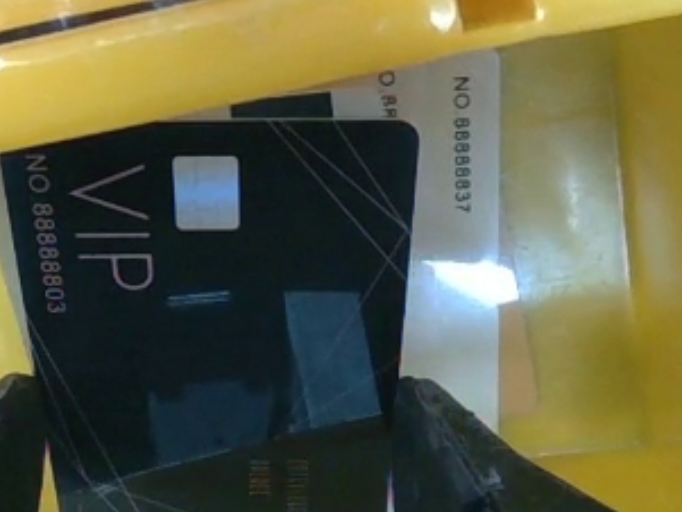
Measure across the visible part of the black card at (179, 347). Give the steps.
Physical span ≈ 5.1 cm
Edge pixels: (32, 347), (399, 347)
Apparent span = 399 - 32 = 367 px
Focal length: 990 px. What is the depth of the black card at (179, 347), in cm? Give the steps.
Distance = focal length · physical span / apparent span = 990 · 5.1 / 367 = 13.8 cm
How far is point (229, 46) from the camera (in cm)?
10.1
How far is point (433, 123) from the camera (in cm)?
16.6
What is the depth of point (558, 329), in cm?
18.9
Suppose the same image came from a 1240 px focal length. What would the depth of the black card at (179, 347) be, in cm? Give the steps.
Distance = focal length · physical span / apparent span = 1240 · 5.1 / 367 = 17.2 cm
